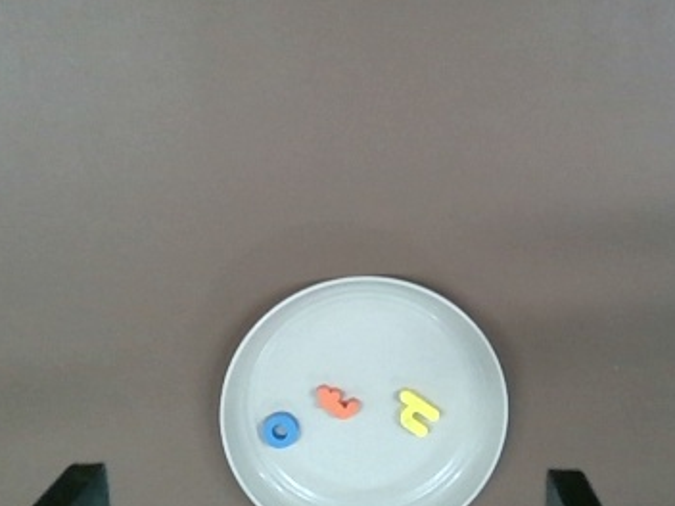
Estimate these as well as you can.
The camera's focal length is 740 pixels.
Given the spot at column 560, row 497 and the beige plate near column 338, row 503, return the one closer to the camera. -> the spot at column 560, row 497
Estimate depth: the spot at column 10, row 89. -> 49.7 cm
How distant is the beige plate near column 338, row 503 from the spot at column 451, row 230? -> 21.3 cm
